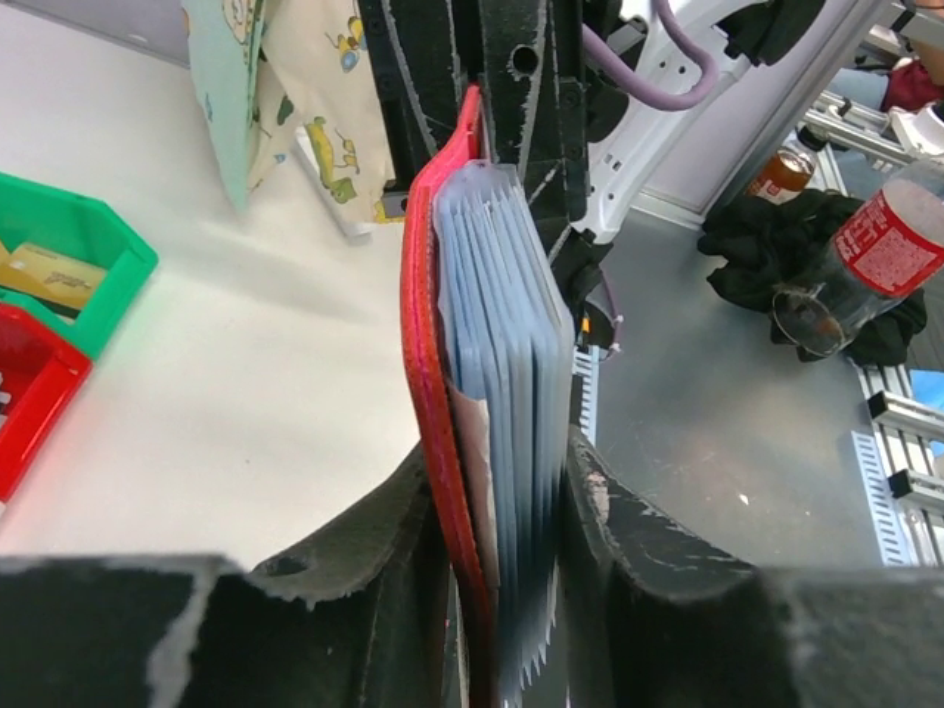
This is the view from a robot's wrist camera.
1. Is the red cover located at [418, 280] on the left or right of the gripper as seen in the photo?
Left
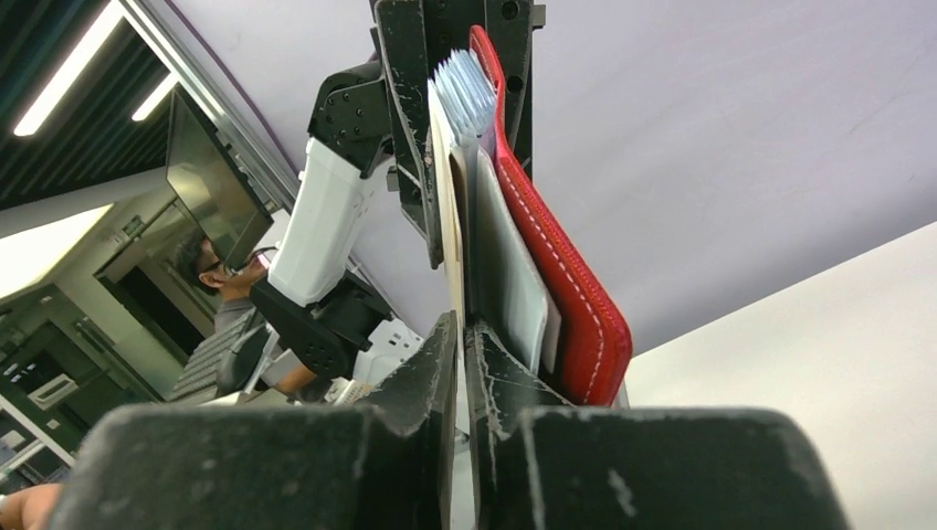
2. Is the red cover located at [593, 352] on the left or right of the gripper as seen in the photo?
Right
